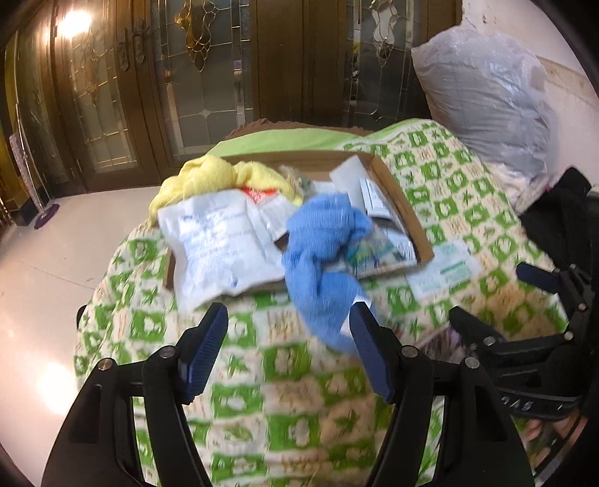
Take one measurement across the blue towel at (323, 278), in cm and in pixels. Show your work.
True size ≈ 12.9 cm
Opposite edges: (319, 337), (331, 194)
Size in the image = √((331 − 319)² + (337 − 194)²) = 144 px
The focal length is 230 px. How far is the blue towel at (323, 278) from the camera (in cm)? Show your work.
Depth = focal length × true size ÷ size in the image = 230 × 12.9 ÷ 144 = 20.6 cm
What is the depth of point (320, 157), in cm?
31.9
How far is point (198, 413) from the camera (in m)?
0.134
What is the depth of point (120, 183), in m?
1.192
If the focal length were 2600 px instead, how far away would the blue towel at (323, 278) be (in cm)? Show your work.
Depth = focal length × true size ÷ size in the image = 2600 × 12.9 ÷ 144 = 232.9 cm
